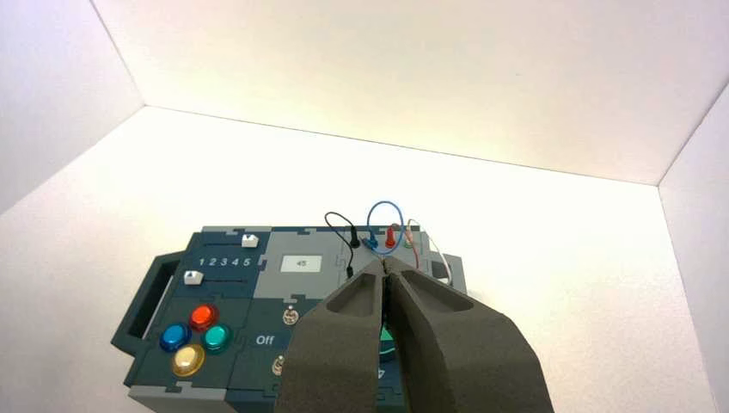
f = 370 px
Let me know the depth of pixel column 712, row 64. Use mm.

465 mm

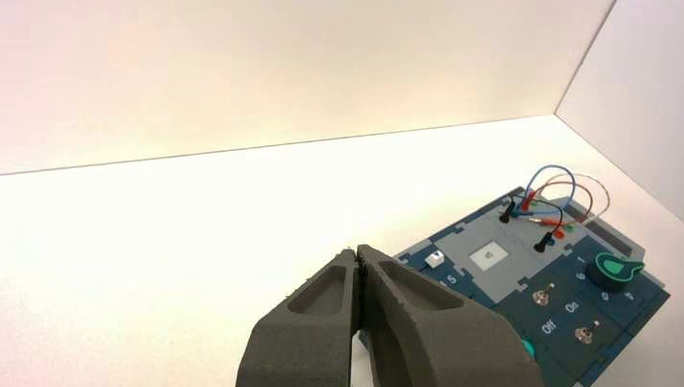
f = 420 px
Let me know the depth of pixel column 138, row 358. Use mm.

440 mm

